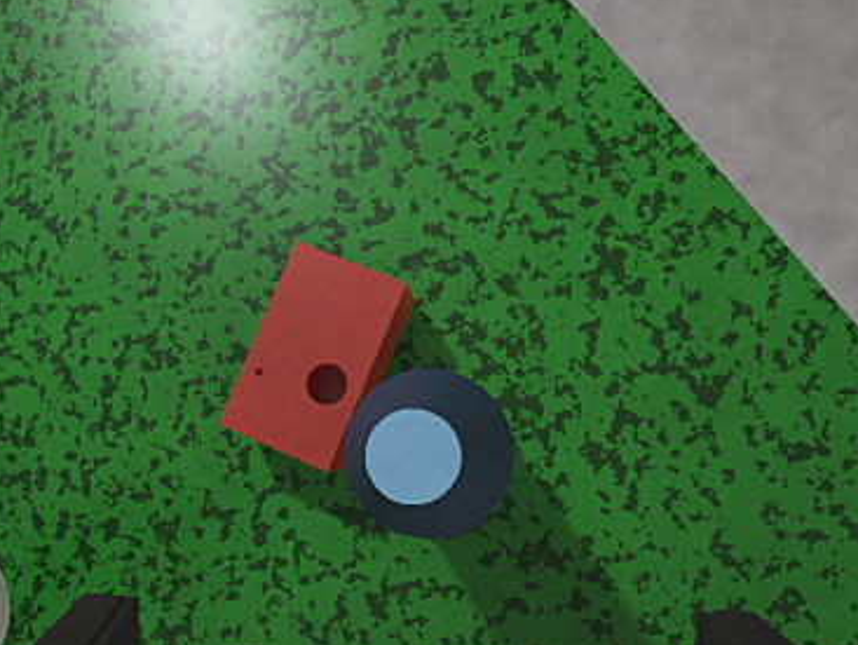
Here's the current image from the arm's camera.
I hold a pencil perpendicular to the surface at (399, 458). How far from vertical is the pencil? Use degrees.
0 deg.

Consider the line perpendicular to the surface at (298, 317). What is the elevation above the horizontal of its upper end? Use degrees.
90 deg.

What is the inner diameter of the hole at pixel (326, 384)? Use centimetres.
2 cm.

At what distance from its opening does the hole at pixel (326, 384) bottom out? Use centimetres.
2 cm.

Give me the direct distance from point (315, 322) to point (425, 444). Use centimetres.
19 cm.

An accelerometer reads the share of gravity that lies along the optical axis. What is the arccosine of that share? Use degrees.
10 deg.

